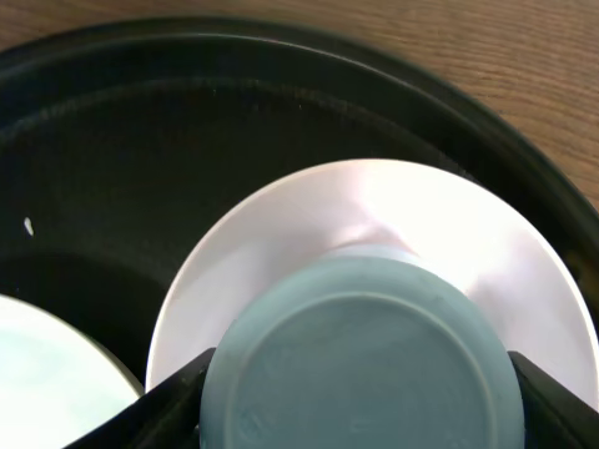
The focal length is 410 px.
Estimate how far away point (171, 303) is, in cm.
11.6
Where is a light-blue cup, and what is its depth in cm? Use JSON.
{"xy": [362, 362], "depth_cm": 7.2}
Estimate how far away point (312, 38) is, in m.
0.155
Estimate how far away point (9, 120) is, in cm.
16.9
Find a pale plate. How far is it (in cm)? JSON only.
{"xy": [367, 201], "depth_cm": 12.2}
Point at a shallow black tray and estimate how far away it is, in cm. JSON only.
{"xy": [135, 120], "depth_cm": 17.0}
